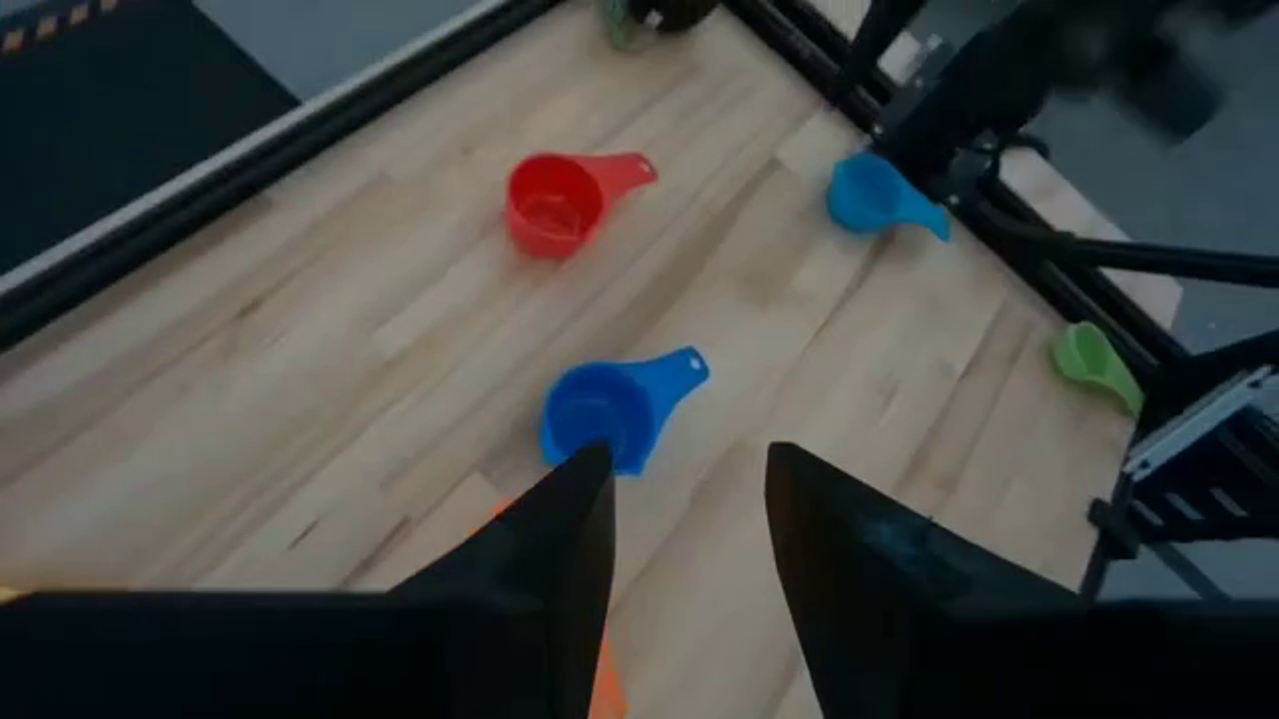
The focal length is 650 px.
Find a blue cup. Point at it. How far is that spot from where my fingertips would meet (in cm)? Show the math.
Where the fingertips would meet: pixel (703, 479), depth ≈ 11.0 cm
Blue cup: pixel (614, 398), depth ≈ 47.3 cm
Forward = object depth − fingertip depth = 47.3 − 11.0 = 36.3 cm
Right of the fingertips ≈ -3.1 cm
Down from the fingertips ≈ 0.4 cm
Straight-line distance = √(forward² + right² + down²) = √(36.3² + (-3.1)² + 0.4²) = 36.4 cm
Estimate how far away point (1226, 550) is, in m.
1.98
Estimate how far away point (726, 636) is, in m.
0.47
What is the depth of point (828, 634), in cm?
8.3
